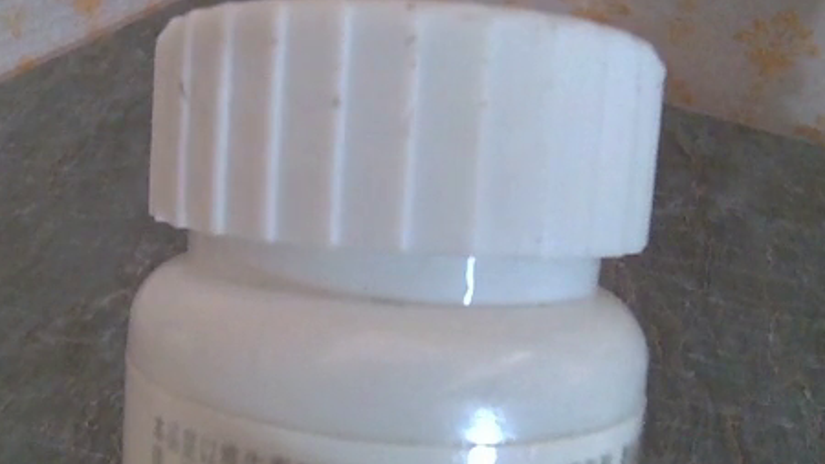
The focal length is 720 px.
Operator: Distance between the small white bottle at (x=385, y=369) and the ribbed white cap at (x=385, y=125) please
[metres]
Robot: Best guess: 0.018 m.
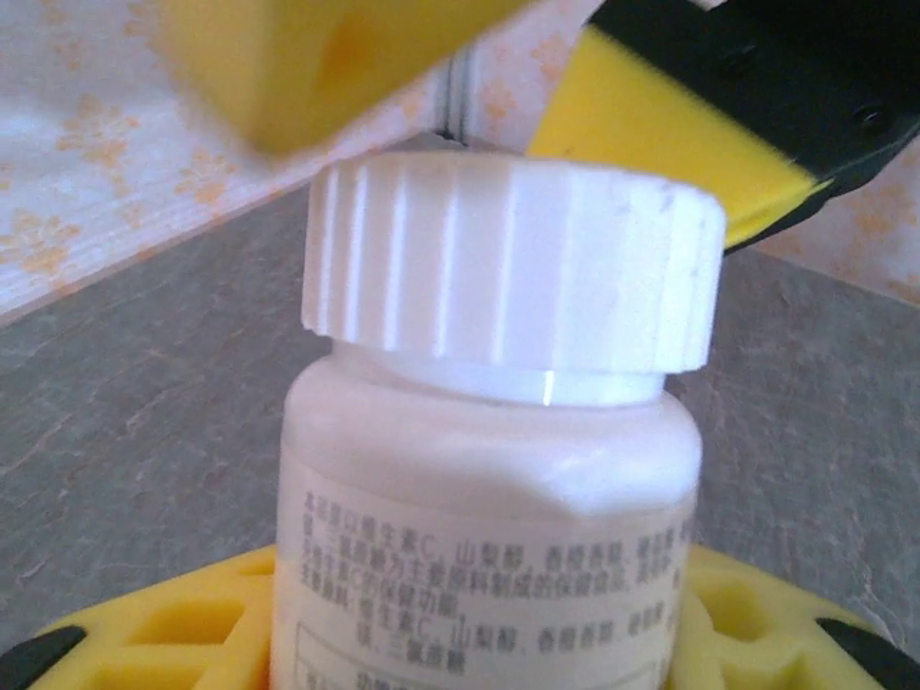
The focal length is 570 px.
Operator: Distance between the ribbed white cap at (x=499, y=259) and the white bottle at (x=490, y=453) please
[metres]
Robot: Best guess: 0.016 m.
